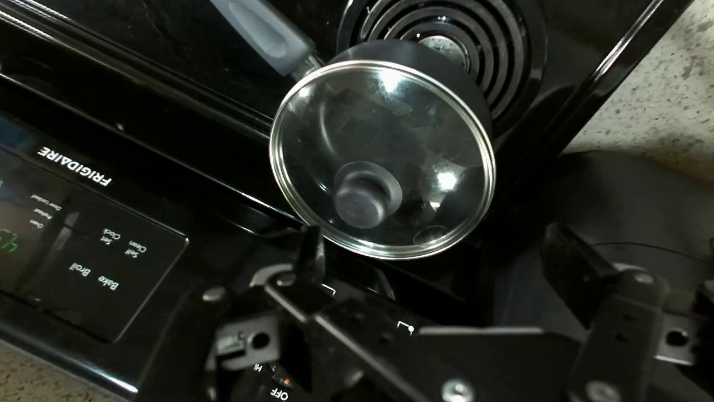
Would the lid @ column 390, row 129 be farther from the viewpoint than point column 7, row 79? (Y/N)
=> N
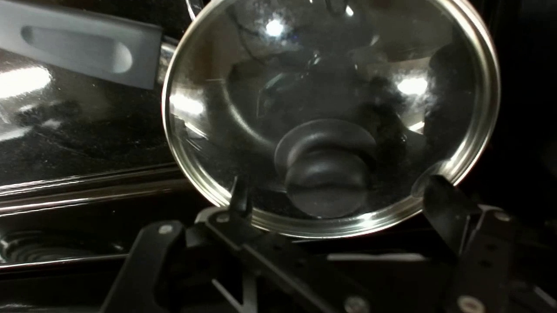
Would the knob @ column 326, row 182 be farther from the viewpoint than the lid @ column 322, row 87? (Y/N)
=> N
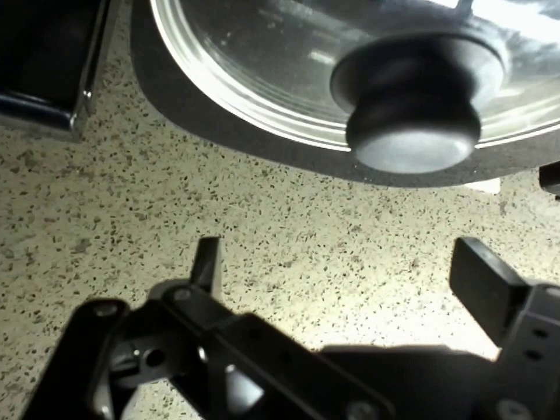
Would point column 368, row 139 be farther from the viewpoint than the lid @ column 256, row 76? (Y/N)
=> N
